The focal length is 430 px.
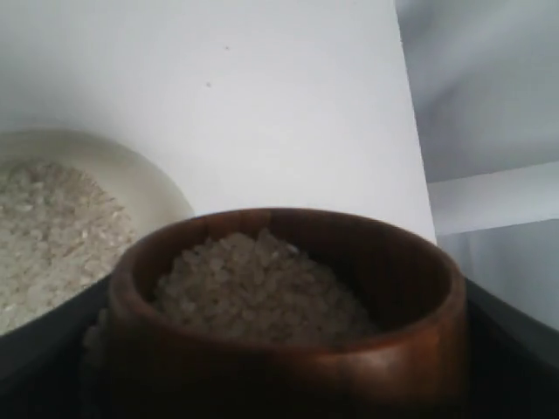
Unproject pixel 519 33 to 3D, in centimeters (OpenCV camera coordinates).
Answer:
(29.6, -19.7, 53.5)

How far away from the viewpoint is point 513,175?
1.648 feet

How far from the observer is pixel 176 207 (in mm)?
221

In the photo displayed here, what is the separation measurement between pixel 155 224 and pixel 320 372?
0.566ft

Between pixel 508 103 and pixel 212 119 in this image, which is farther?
pixel 508 103

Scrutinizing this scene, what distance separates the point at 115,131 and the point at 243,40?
0.152m

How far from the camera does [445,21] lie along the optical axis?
611 mm

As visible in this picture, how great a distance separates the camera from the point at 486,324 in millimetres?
84

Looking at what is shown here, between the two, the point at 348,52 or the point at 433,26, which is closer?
the point at 348,52

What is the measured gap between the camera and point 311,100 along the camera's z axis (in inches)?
15.94

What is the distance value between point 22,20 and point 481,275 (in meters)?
0.580

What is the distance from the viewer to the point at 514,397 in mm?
77

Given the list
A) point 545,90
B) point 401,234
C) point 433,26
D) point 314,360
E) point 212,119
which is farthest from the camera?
point 433,26

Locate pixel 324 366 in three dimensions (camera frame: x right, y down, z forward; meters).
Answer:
(0.007, 0.025, 0.063)

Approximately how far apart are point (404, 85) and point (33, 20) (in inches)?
16.63

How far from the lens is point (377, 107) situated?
48.5 cm

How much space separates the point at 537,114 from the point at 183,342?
55.4 centimetres

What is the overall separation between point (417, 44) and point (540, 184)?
28.3 cm

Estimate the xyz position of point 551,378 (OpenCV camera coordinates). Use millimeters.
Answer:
(44, 30, 69)

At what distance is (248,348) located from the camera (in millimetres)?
63

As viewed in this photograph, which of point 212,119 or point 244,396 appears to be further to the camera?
point 212,119

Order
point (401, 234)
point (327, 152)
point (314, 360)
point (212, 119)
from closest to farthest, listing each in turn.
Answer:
1. point (314, 360)
2. point (401, 234)
3. point (212, 119)
4. point (327, 152)

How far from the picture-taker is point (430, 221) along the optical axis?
0.501 metres
